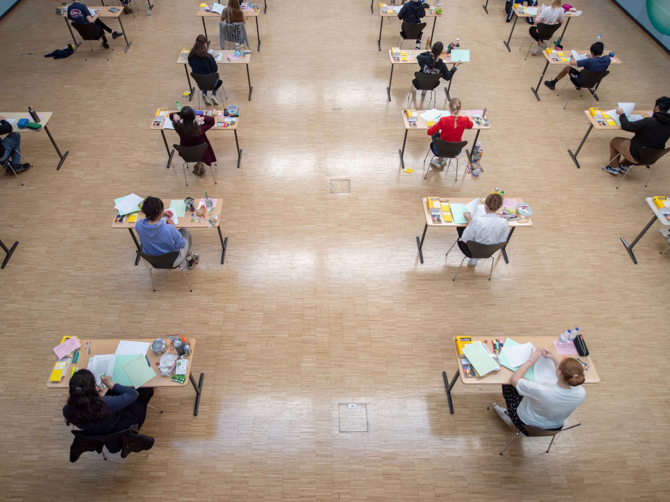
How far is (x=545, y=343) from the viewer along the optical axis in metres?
5.20

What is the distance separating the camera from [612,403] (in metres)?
5.68

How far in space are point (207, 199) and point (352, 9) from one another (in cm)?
976

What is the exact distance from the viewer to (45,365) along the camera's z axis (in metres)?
5.90

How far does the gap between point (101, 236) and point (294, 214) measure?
3.36 metres

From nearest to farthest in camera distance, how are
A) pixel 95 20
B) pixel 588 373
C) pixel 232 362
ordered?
pixel 588 373
pixel 232 362
pixel 95 20

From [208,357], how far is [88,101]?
760 centimetres

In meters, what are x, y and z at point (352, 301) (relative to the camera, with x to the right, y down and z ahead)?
(0.26, 0.77, 6.68)

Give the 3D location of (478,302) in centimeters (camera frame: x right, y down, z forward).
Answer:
(221, 79, 674)

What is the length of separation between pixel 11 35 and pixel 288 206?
10.7m

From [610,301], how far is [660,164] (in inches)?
157

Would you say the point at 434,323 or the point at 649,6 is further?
the point at 649,6

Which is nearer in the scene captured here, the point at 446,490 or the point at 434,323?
the point at 446,490

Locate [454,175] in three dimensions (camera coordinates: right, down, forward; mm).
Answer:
(2359, -1490, 8593)

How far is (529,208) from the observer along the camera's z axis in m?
6.75

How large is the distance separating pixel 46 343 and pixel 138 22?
34.9ft

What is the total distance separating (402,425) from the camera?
5.47 m

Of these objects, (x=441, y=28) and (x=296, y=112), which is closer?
(x=296, y=112)

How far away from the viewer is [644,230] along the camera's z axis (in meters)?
7.14

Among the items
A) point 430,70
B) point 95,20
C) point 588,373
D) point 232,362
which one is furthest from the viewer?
point 95,20

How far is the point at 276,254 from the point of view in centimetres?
723

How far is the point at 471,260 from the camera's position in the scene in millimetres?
7255

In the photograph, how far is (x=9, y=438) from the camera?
17.3 feet
